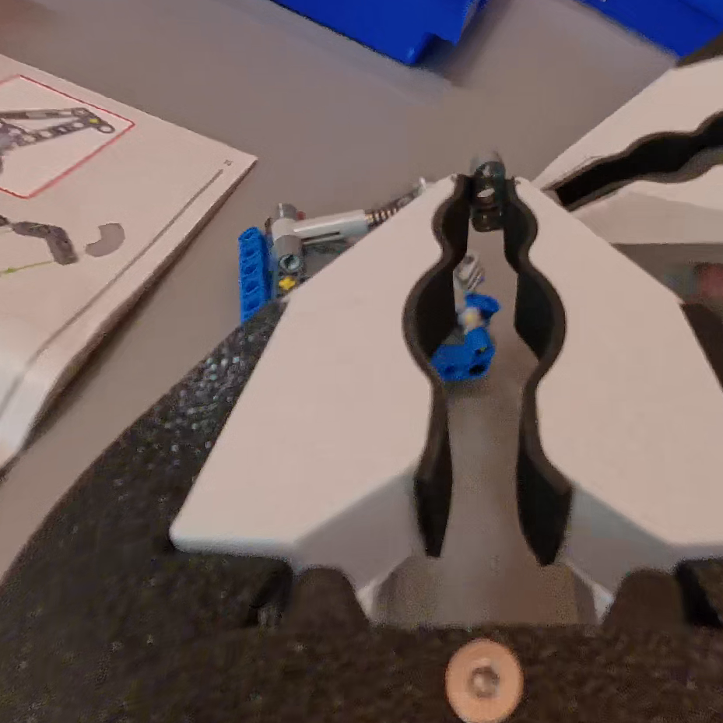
Operator: At what distance from the camera does the point at [585, 317] appear?
Robot: 3.5in
Operator: At what distance from the camera does the point at [63, 609] appear?
Robot: 2.8in
Operator: How far into the scene is the point at [259, 507], counting from the camera?
Robot: 2.9in
Operator: Depth estimate for the small dark grey beam at [487, 203], please.
Robot: 5.3in
Operator: Let me know the depth of the point at [355, 236].
Robot: 7.3in
Operator: Of the point at [57, 131] and the point at [279, 81], is the latter farther from the camera?
Robot: yes
Operator: Looking at this photo, what's the depth of the point at [186, 36]?
Robot: 11.5in
